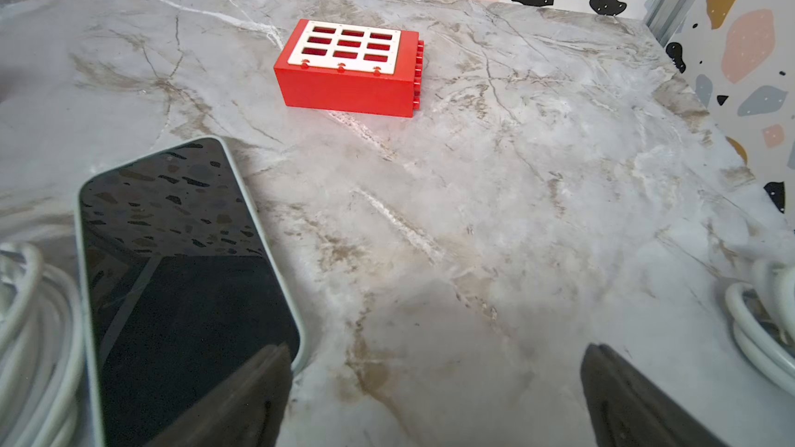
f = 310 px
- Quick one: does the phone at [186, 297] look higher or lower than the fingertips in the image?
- In the image, the phone at [186, 297] appears higher than the fingertips.
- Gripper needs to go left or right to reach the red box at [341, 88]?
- Easy: left.
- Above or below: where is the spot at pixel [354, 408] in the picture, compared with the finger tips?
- The spot at pixel [354, 408] appears below the finger tips in the picture.
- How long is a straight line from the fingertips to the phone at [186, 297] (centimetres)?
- Something like 12.6 centimetres.
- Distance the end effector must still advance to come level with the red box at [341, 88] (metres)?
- Close to 0.167 metres.
